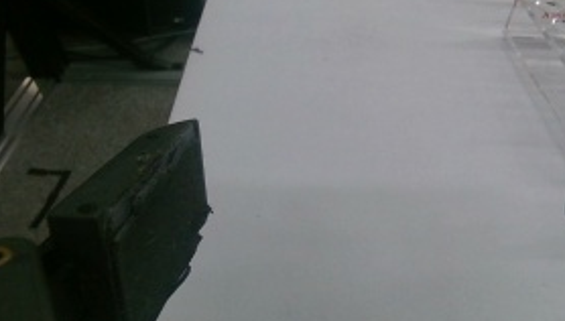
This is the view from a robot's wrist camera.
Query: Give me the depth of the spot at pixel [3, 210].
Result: It's about 40.2 inches away.
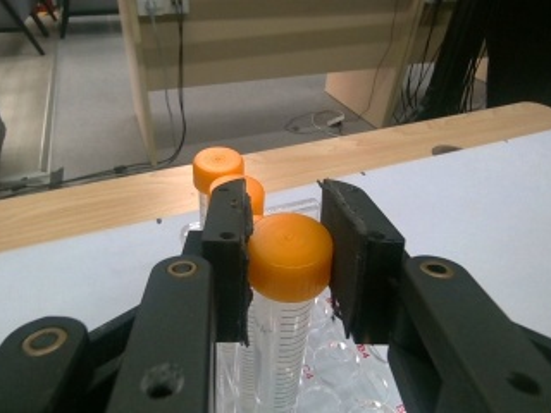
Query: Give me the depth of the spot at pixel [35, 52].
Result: It's about 108.0 inches away.
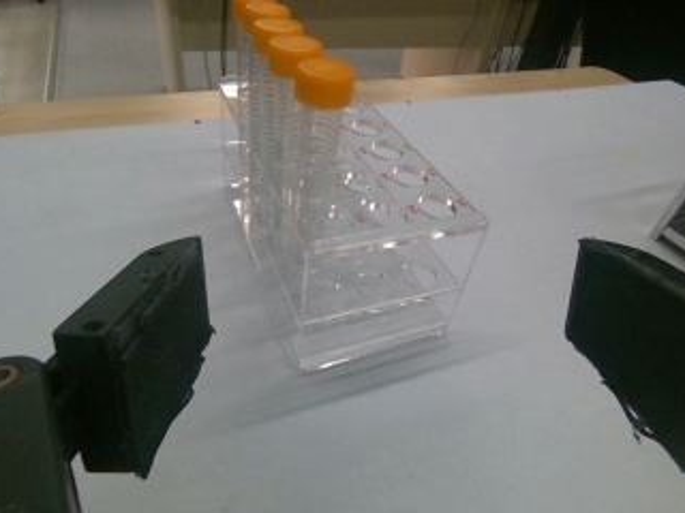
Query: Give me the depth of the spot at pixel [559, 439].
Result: It's about 7.9 inches away.
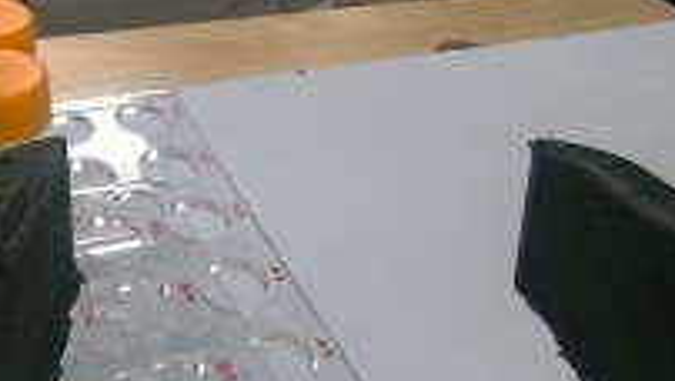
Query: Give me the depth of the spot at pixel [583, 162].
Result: It's about 3.9 inches away.
